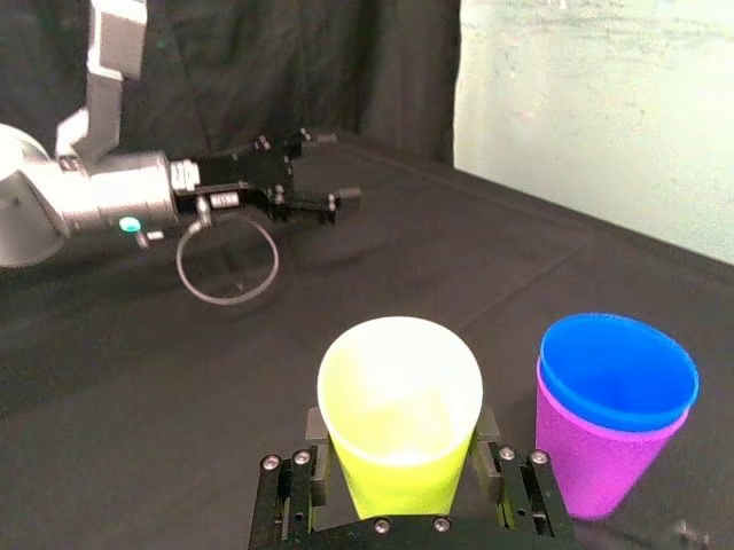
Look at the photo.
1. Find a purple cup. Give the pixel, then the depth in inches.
(591, 457), 7.8 inches
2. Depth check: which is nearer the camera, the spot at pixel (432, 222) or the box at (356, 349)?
Not found.
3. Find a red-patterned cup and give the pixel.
Not in the image.
